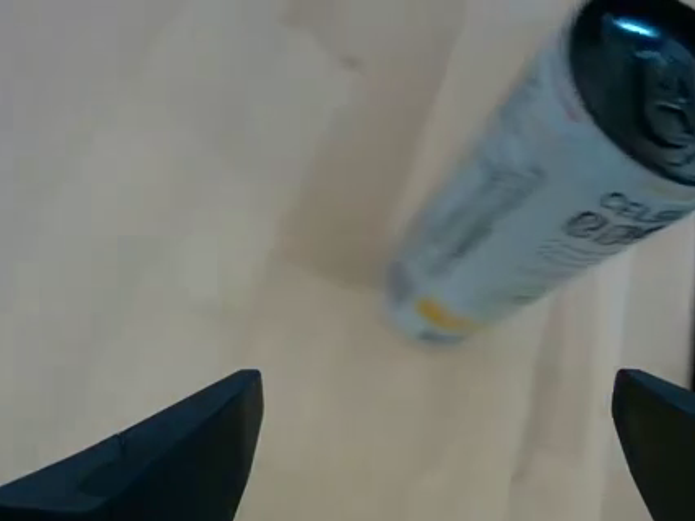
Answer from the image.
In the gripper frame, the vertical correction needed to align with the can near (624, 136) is 2.0 inches up.
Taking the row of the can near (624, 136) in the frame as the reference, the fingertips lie below it.
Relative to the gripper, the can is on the right.
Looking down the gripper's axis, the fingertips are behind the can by 0.8 inches.
